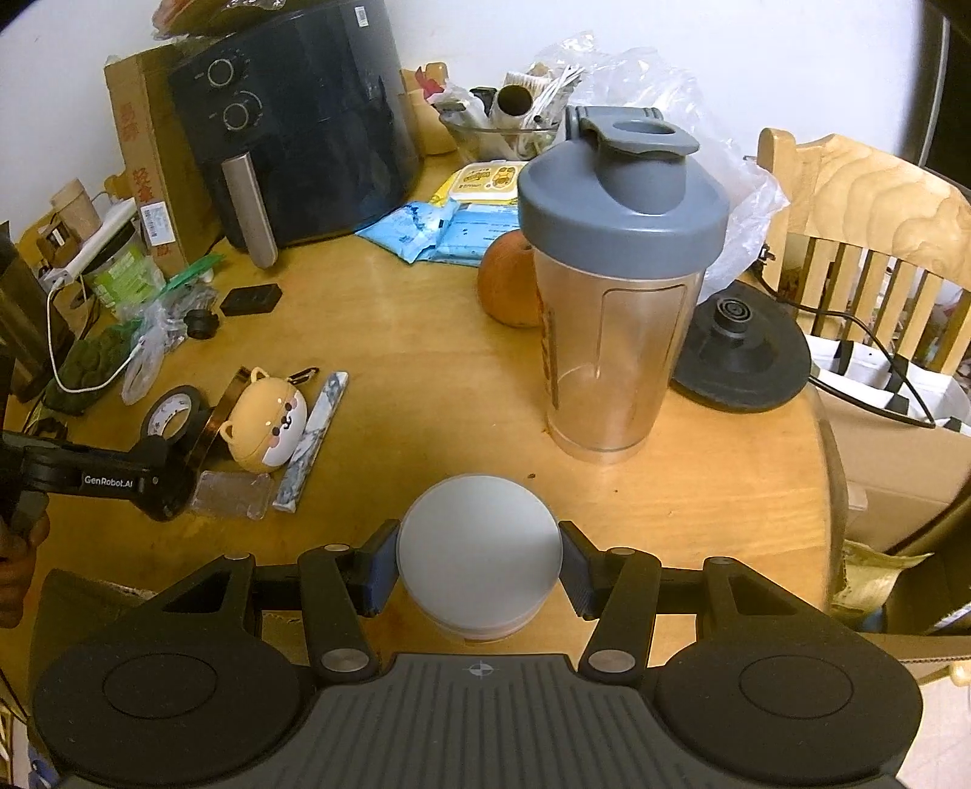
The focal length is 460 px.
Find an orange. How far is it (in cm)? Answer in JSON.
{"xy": [507, 284], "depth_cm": 32.5}
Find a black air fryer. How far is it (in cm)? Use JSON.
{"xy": [292, 132], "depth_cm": 37.1}
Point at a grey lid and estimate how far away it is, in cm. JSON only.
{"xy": [617, 238], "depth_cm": 14.5}
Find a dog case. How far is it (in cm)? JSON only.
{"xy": [269, 418], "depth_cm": 28.2}
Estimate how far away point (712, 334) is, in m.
0.306
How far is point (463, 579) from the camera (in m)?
0.124
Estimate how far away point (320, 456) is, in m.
0.313
